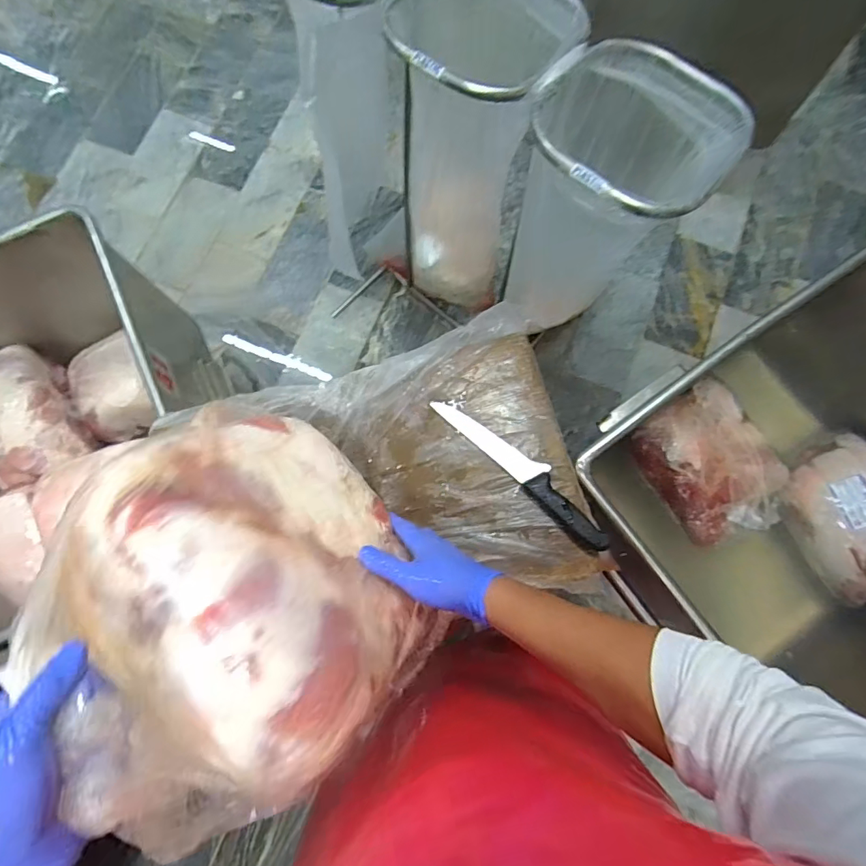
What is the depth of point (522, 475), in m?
0.68
